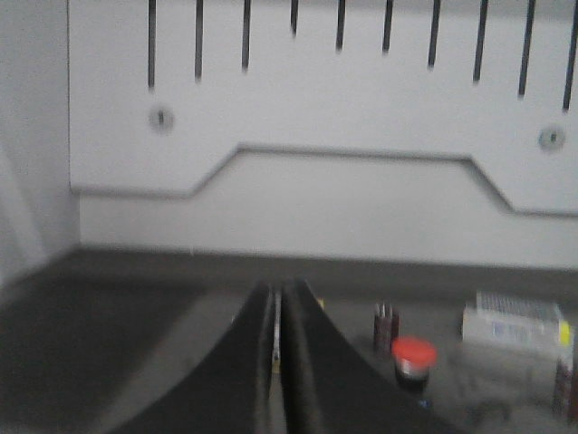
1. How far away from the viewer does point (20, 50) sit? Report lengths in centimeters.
Roughly 75.9 centimeters.
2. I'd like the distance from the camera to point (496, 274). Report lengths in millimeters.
965 millimeters.
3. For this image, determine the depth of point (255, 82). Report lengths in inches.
It's 36.7 inches away.
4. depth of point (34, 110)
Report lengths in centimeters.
Its depth is about 82.4 centimeters.
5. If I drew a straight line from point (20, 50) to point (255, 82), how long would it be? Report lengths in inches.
The distance is about 17.0 inches.
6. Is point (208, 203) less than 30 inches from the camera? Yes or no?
no
